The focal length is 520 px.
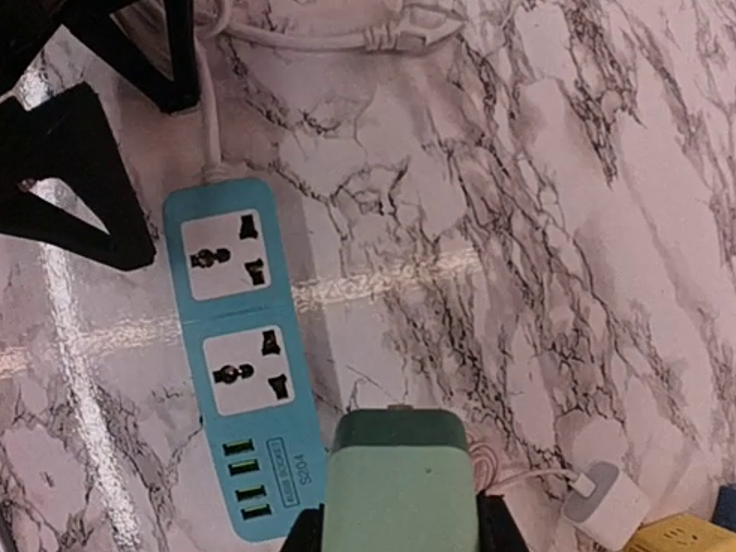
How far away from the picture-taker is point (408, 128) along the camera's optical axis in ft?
0.864

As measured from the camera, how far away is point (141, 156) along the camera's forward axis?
23.1 cm

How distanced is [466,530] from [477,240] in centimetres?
20.8

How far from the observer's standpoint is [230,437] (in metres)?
0.207

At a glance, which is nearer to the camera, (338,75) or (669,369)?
(338,75)

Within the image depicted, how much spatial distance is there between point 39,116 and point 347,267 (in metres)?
0.166

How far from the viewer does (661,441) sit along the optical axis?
297mm

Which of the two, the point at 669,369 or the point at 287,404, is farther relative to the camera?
the point at 669,369

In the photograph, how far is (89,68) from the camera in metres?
0.225

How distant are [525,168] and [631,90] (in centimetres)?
11.2

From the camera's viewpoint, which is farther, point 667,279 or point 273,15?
point 667,279

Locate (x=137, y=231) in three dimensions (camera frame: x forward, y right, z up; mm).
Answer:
(157, -75, 14)

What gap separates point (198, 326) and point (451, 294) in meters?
0.128

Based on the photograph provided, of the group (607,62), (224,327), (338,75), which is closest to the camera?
(224,327)

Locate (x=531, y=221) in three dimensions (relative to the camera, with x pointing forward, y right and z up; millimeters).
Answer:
(278, 91, 30)

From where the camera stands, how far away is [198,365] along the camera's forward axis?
0.678ft

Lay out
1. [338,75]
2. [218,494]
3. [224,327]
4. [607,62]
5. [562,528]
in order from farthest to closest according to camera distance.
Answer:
[607,62]
[562,528]
[338,75]
[218,494]
[224,327]

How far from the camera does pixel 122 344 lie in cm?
22.6

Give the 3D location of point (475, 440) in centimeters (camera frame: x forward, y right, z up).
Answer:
(26.5, 5.8, -8.8)

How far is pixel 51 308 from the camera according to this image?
0.218 metres

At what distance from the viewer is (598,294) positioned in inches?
11.32

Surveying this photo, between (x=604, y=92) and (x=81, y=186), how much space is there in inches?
11.92

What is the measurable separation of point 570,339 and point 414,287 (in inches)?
3.94
